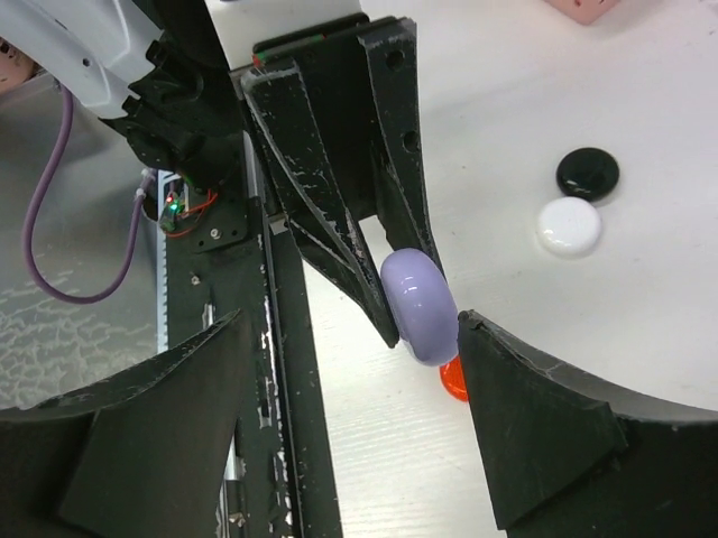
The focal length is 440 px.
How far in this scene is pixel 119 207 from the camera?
531 mm

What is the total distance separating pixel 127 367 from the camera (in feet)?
1.48

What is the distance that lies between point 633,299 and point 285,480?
0.32 meters

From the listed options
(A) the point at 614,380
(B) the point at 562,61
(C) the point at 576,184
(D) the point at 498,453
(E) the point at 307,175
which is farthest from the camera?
(B) the point at 562,61

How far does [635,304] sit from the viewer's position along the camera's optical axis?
1.112ft

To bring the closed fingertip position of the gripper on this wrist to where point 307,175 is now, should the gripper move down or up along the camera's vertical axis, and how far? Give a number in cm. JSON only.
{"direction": "up", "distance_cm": 5.5}

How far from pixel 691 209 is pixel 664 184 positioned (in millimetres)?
29

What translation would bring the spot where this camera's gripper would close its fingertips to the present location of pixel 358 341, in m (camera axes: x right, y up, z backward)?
(0.001, -0.047, -0.244)

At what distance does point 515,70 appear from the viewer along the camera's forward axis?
17.16 inches

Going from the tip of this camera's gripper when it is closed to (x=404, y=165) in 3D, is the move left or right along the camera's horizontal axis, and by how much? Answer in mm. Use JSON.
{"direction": "right", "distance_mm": 21}

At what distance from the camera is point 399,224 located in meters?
0.21

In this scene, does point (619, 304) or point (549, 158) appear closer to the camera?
point (619, 304)

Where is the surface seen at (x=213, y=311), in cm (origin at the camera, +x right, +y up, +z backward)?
(-14.6, -4.1, -43.9)

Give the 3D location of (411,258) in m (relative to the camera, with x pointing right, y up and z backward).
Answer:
(0.020, 0.005, -0.171)

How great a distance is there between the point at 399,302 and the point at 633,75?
382 millimetres

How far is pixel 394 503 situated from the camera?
34.3 centimetres

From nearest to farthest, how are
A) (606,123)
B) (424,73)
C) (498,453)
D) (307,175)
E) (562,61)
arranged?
1. (498,453)
2. (307,175)
3. (606,123)
4. (562,61)
5. (424,73)

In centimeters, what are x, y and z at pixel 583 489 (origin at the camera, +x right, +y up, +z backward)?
(3.6, -3.5, -6.9)

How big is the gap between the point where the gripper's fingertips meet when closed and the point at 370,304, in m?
0.04

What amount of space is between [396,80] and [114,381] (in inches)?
5.68

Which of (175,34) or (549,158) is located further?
(549,158)

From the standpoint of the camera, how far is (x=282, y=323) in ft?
1.39

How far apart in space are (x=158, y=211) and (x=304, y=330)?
0.798 ft

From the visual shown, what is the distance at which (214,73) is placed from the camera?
26.6 centimetres

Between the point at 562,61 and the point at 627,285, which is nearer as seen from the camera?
the point at 627,285

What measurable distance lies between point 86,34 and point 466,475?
39.1 centimetres

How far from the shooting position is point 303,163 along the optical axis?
0.17 meters
